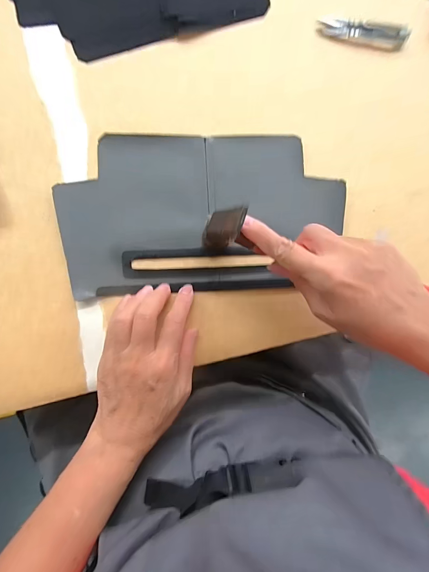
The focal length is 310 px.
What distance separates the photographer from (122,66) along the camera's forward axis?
12.84 inches

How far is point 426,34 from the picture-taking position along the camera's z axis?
35.7 centimetres

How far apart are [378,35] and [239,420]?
1.471 ft

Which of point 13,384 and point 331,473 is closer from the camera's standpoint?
point 331,473

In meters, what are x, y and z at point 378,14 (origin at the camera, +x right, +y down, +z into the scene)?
(0.184, -0.306, 0.350)

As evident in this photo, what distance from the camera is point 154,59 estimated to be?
0.329 m

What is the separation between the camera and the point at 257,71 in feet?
1.116

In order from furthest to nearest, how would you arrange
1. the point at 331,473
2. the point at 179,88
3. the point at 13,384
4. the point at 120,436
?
the point at 179,88
the point at 13,384
the point at 120,436
the point at 331,473

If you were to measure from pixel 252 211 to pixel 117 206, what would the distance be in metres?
0.141

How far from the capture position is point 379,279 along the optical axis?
23.4 cm

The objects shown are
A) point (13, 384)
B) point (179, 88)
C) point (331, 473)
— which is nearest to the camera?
point (331, 473)

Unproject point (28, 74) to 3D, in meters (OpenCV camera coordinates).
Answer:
(-0.189, -0.216, 0.317)

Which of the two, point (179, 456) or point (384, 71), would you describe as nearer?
point (179, 456)

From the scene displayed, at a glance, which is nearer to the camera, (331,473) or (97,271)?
(331,473)

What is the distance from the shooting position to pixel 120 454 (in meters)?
0.270

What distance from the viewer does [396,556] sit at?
0.168 m

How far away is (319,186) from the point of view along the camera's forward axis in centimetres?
33.8

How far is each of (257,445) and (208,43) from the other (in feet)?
1.363

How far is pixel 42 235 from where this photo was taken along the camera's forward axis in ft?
1.013

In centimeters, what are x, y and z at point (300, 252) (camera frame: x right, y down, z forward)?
(6.9, -2.7, 24.8)

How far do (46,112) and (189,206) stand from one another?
0.564ft

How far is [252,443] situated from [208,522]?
0.107 m
